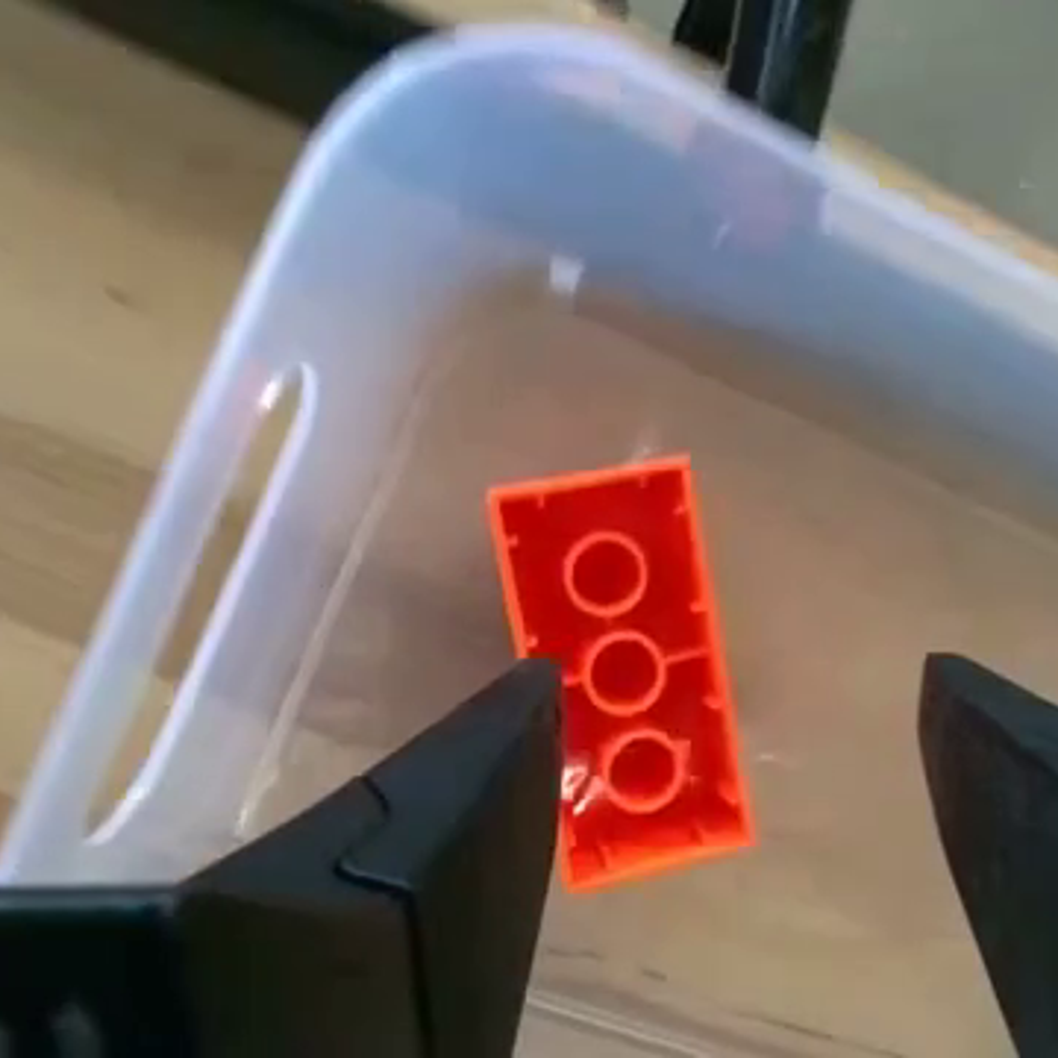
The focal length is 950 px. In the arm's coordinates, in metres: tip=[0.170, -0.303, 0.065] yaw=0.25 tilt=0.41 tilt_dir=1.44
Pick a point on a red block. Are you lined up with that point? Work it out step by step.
Red block: pixel (618, 674)
Going straight down, the gripper lands at: (682, 653)
Error right in the picture ≈ -0.010 m
Error up in the picture ≈ -0.003 m
Picture right, in the arm's axes = (cos(yaw), sin(yaw)) = (cos(0.25), sin(0.25)) = (0.969, 0.247)
Picture up, in the arm's axes = (-sin(yaw), cos(yaw)) = (-0.247, 0.969)
Move = error right × picture right + error up × picture up = -0.010 × (0.969, 0.247) + (-0.003) × (-0.247, 0.969) = (-0.009, -0.005) m
New position = tip + move = (0.170, -0.303) + (-0.009, -0.005) = (0.161, -0.308) m
Length of the move = √((-0.009)² + (-0.005)²) = 0.010 m
Lined up (within 0.02 m)? 0.010 < 0.02, so yes
